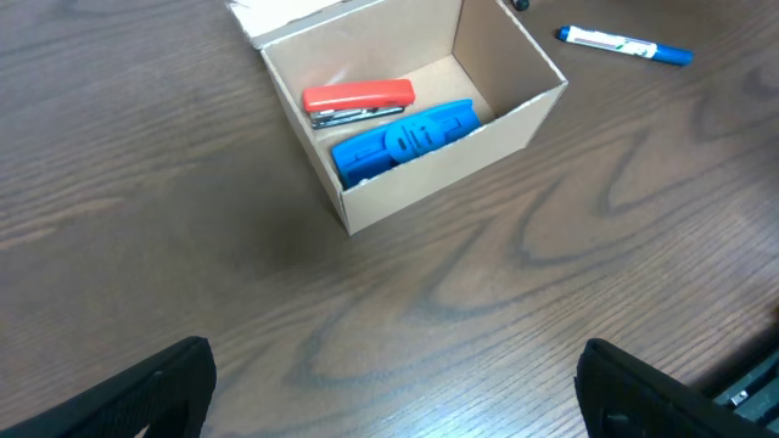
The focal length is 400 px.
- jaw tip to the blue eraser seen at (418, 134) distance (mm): 282
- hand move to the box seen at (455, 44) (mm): 64 right / 56 up / 370 forward
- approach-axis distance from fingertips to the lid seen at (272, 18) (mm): 388
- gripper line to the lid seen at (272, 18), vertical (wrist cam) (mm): 80 up
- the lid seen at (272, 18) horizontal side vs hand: left
